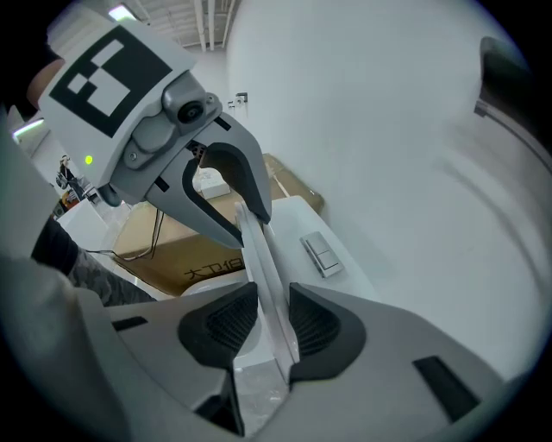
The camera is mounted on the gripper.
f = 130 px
How far does the camera sit from the lid located at 263,268?
4.7 inches.
How far does the camera sit from the spot at pixel 350,208?
14.0 inches.
How far does the camera sit from the spot at pixel 302,135?
18.6 inches.
How far does the camera sit from the spot at pixel 304,109?
15.6 inches.
